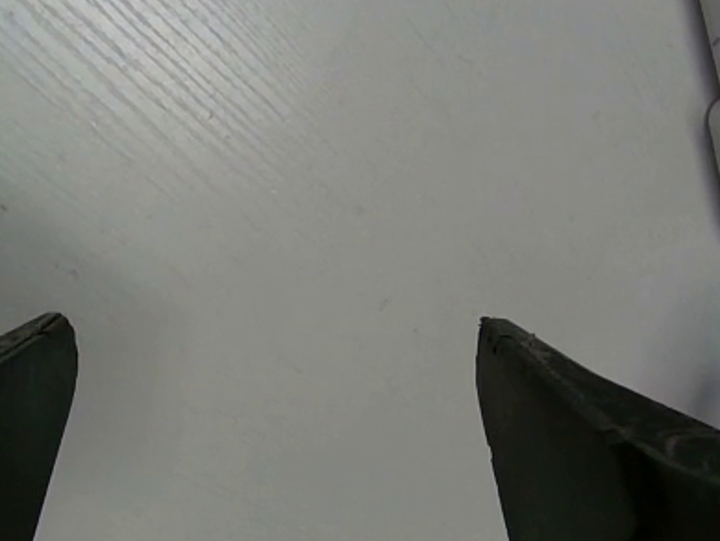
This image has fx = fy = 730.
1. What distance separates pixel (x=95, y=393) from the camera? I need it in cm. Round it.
Approx. 28 centimetres
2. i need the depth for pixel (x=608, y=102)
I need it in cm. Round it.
Approx. 39 centimetres
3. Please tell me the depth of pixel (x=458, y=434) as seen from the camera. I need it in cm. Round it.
Approx. 39 centimetres
